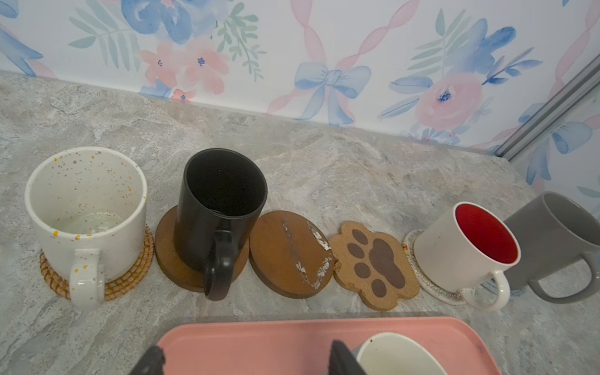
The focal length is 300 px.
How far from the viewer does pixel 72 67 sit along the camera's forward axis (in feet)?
1.385

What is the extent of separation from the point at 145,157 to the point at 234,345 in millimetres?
252

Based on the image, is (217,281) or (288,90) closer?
(217,281)

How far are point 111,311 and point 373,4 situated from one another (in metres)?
0.532

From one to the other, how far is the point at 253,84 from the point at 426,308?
0.410 metres

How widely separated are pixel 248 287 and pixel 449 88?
0.556 metres

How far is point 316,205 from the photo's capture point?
45.6 cm

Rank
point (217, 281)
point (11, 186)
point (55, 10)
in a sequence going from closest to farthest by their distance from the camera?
point (217, 281) → point (11, 186) → point (55, 10)

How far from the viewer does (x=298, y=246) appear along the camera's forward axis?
384mm

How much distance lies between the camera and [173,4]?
1.349ft

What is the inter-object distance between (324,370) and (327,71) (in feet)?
1.444

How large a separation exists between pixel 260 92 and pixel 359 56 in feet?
0.592

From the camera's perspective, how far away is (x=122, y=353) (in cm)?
24.5

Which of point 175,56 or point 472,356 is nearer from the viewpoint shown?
point 472,356

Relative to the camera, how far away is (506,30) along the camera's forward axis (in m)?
0.606

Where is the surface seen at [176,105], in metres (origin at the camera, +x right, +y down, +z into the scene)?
(-0.205, -0.126, 0.472)

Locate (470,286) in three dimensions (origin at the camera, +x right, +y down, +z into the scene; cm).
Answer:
(20.5, 11.5, 43.0)

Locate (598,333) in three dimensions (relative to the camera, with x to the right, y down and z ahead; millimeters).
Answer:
(403, 188, 512)

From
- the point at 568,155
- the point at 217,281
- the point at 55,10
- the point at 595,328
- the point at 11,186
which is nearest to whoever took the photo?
the point at 217,281

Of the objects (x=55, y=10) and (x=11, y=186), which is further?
(x=55, y=10)

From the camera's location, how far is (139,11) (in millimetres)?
402

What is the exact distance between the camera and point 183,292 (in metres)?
0.299

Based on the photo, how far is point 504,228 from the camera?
44.7 centimetres
